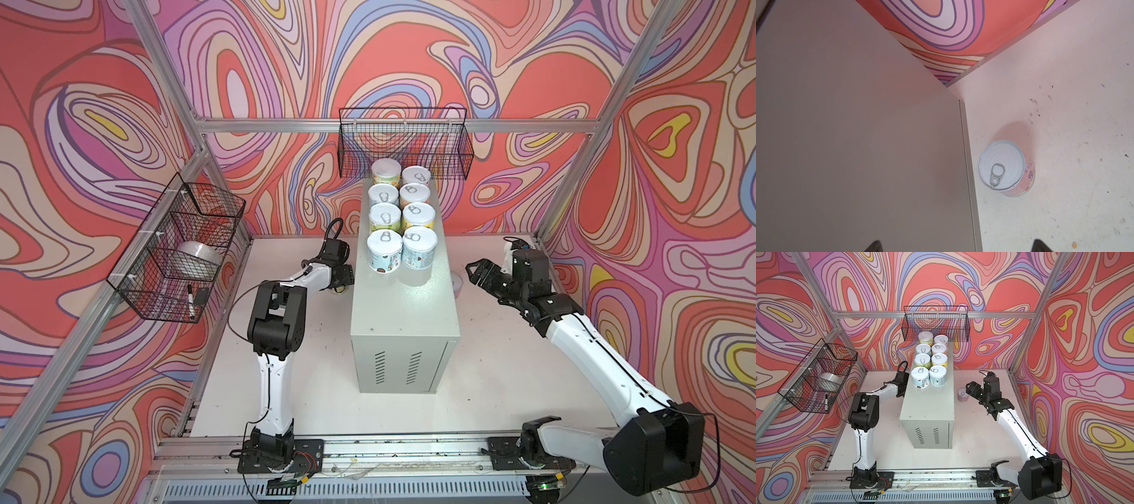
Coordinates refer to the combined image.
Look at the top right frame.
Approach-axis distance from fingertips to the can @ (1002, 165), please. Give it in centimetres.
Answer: 17.3 cm.
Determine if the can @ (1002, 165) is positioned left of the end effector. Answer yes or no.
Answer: No.
